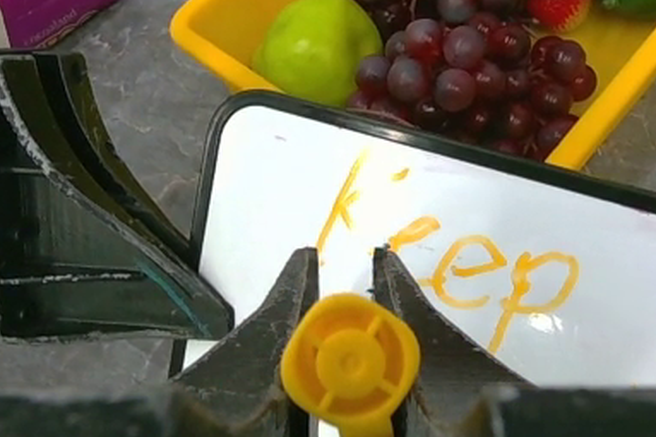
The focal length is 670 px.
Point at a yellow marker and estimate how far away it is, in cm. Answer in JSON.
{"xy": [350, 365], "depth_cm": 7.9}
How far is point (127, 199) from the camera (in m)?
0.254
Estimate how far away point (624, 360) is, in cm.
19.3
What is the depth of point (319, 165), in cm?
22.6
